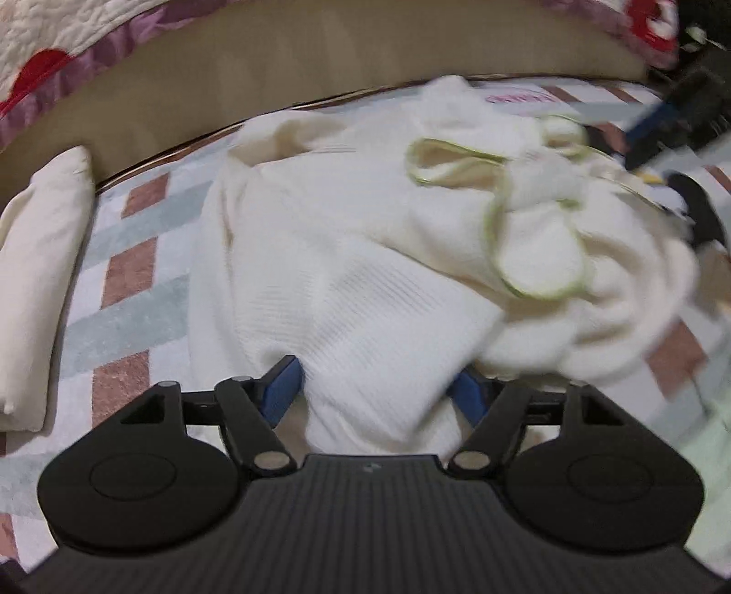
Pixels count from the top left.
Do you think pixel (430, 459) or pixel (146, 341) is closer to the camera?
pixel (430, 459)
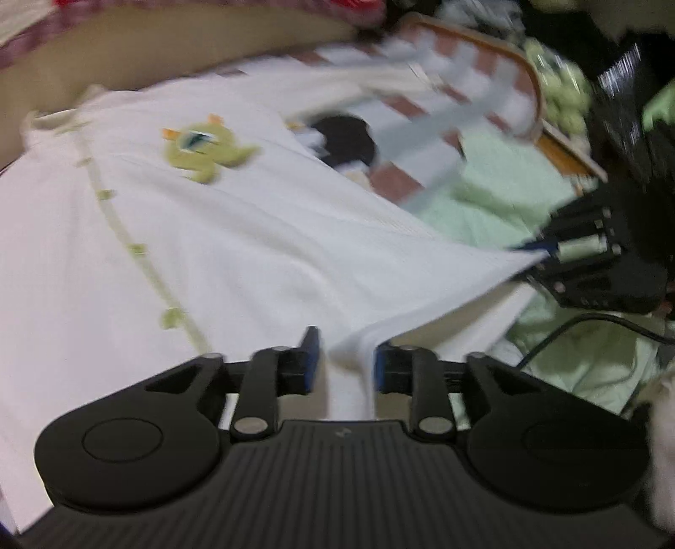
Do you think pixel (468, 235) or pixel (418, 382) is closer to the camera?
pixel (418, 382)
